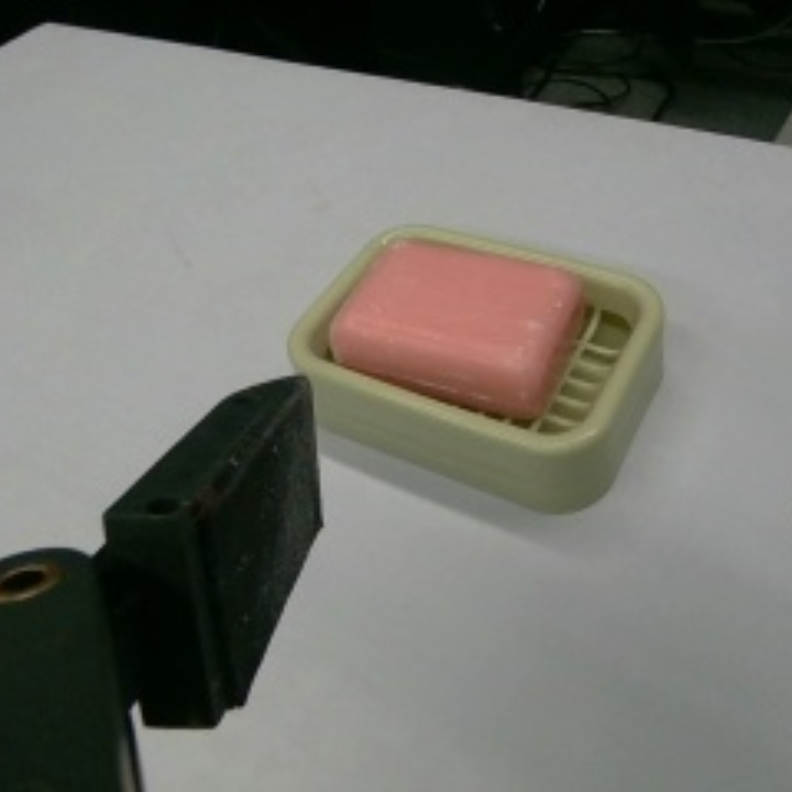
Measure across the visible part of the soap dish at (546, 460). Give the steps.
True size ≈ 12.5 cm
Opposite edges: (324, 294), (642, 415)
Size in pixels = √((642 - 324)² + (415 - 294)²) = 340 px
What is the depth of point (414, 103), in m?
0.42
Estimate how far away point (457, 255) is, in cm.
25.3
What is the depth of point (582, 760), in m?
0.19
